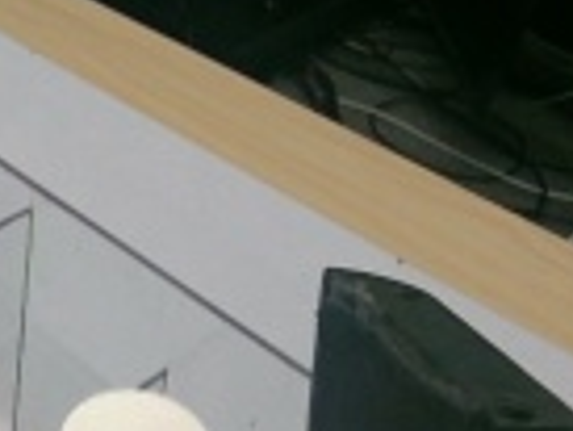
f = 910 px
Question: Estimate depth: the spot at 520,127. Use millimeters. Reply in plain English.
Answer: Measured from the camera, the spot at 520,127 is 1791 millimeters away.

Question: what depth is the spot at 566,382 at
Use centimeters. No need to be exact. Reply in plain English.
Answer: The distance from the camera to the spot at 566,382 is 32 centimeters.

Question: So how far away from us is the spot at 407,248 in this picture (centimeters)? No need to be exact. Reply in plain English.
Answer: The camera sees the spot at 407,248 at a depth of 40 centimeters.

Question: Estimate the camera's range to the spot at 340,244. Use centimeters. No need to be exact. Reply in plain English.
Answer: In camera coordinates, the spot at 340,244 has a depth of 36 centimeters.

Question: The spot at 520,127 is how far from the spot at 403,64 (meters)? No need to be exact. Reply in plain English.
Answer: The distance from the spot at 403,64 to the spot at 520,127 is 0.26 meters.

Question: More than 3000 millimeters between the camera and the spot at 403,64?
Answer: no

